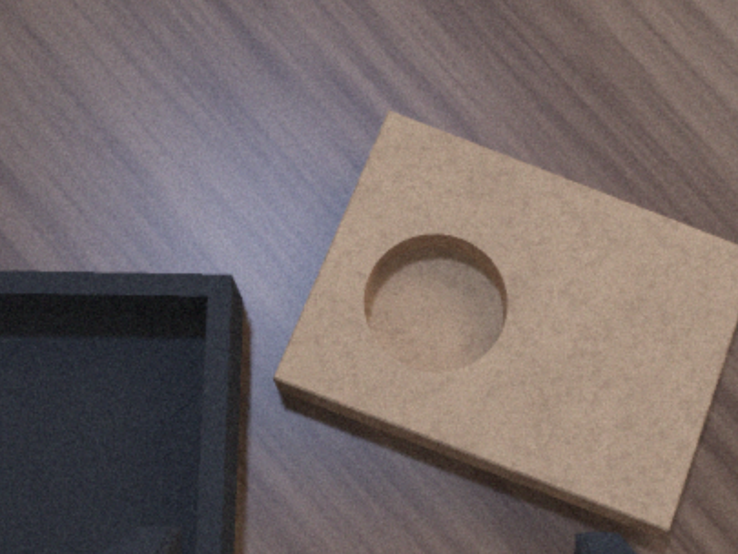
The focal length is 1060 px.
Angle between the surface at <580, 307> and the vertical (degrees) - 90°
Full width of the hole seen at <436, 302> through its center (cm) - 3 centimeters
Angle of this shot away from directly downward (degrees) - 18°
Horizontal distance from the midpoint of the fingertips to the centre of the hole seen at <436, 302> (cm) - 6 centimeters
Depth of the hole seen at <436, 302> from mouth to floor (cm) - 1 centimeter
